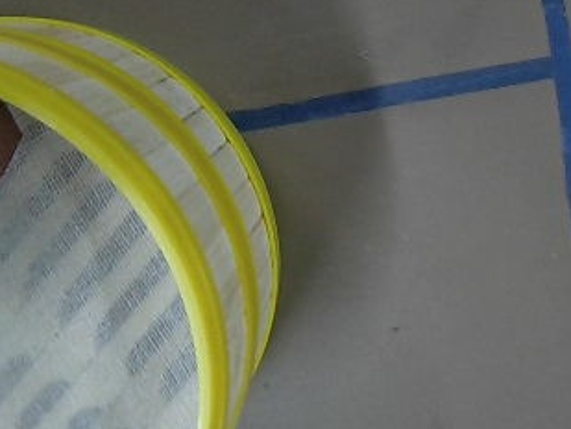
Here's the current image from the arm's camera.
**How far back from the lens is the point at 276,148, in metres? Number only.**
0.383

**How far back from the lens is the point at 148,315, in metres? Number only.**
0.328

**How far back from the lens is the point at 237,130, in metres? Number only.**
0.381

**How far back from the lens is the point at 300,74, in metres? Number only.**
0.373

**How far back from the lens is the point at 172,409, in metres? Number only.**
0.330

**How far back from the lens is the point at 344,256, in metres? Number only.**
0.392

